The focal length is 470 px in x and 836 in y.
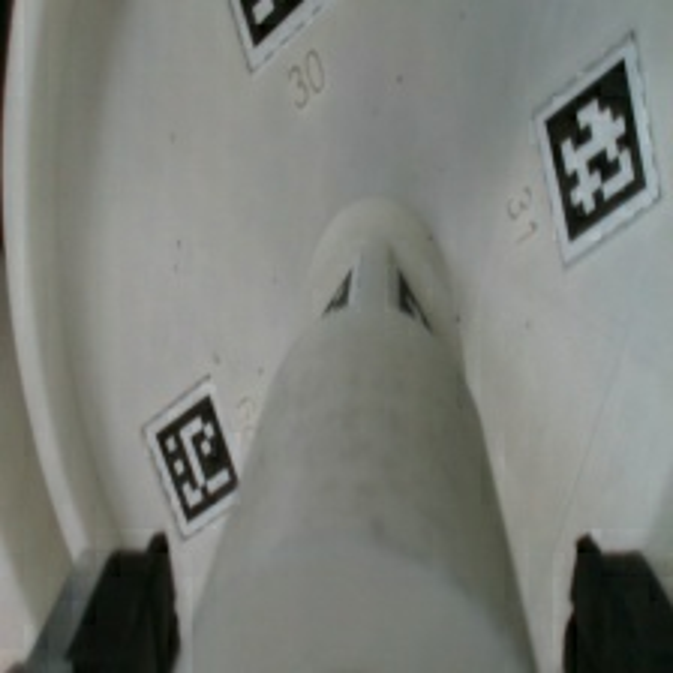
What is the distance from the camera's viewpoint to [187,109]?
132 millimetres

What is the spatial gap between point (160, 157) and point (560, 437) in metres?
0.124

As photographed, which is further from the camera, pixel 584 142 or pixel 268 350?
pixel 268 350

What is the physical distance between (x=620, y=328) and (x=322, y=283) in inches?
3.26

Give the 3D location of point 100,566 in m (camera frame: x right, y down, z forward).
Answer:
(-0.038, 0.021, 0.076)

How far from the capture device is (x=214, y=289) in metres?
0.142

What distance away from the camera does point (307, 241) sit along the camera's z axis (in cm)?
13.6

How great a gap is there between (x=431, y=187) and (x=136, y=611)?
9.3cm

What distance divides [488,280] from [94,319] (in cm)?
11.8

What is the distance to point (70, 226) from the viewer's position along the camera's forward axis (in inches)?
5.57

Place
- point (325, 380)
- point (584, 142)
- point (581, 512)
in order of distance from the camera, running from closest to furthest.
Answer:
point (325, 380)
point (584, 142)
point (581, 512)

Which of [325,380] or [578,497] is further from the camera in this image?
[578,497]

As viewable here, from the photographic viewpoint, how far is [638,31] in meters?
0.117

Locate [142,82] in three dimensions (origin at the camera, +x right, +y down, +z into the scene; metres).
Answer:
(-0.055, -0.039, 0.132)

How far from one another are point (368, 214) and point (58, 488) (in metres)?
0.105

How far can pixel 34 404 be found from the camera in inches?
5.52

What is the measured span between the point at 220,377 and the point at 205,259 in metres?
0.021

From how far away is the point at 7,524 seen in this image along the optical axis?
5.47 inches

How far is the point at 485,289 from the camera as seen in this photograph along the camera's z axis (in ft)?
0.439

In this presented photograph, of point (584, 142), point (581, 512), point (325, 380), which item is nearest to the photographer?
point (325, 380)

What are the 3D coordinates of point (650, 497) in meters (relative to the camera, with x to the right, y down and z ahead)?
(0.091, 0.028, 0.140)

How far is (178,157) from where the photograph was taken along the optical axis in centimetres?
13.5
